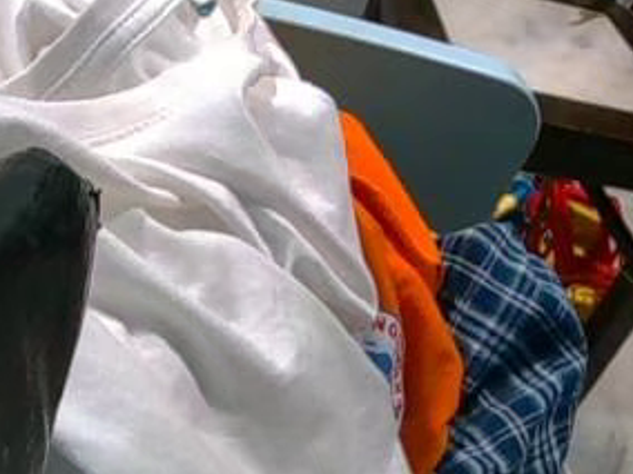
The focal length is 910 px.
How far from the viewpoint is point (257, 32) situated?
345 millimetres

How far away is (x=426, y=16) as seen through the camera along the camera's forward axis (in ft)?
3.345

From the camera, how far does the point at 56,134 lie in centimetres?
22.7

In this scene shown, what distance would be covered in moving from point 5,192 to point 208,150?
19.5 cm

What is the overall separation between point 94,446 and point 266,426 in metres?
0.052

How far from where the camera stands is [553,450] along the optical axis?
38.9 centimetres

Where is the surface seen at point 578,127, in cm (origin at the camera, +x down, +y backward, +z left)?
(-11.1, -91.2, -26.5)

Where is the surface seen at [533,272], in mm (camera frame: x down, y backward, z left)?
(16, -404, -96)

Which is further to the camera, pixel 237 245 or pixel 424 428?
pixel 424 428

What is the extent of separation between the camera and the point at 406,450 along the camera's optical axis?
358 millimetres

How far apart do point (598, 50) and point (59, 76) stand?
0.923m

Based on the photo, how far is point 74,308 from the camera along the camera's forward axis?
99mm

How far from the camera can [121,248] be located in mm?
244

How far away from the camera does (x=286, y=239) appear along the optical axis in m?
0.289

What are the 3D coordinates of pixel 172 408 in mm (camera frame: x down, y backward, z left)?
(40, -215, 34)

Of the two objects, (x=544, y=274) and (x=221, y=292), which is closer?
(x=221, y=292)

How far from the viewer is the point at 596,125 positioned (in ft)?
3.035

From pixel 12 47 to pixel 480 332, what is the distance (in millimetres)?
218

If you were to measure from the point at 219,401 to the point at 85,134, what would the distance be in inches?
3.67

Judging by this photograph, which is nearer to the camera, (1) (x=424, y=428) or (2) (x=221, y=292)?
(2) (x=221, y=292)

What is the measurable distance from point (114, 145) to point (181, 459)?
0.336ft
